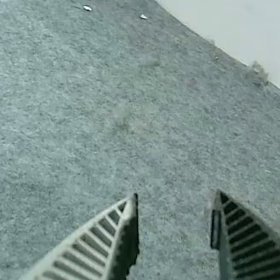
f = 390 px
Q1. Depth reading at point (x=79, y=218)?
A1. roughly 248 millimeters

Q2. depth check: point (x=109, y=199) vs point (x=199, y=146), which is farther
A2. point (x=199, y=146)

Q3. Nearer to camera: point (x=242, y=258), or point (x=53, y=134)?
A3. point (x=242, y=258)

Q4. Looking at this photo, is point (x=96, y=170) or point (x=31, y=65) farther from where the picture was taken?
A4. point (x=31, y=65)

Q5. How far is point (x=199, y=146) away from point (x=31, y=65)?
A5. roughly 159 millimeters

